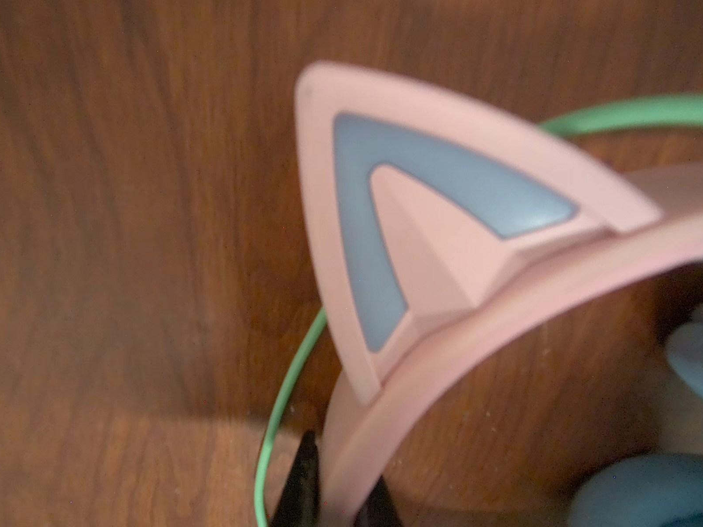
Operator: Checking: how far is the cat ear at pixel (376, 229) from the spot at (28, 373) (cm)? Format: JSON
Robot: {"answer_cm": 10.2}
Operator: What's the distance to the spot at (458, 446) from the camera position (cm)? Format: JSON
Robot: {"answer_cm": 10.9}
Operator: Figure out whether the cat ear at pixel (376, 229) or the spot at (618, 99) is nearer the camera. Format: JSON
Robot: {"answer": "cat ear at pixel (376, 229)"}
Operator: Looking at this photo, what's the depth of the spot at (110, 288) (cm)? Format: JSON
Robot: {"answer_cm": 7.2}
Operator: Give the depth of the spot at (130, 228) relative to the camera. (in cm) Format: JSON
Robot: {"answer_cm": 6.8}
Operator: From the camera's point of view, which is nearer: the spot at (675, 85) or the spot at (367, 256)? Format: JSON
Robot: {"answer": "spot at (367, 256)"}
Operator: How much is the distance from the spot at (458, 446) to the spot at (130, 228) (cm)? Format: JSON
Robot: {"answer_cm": 12.3}
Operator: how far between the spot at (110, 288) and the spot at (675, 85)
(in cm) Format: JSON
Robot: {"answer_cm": 14.4}
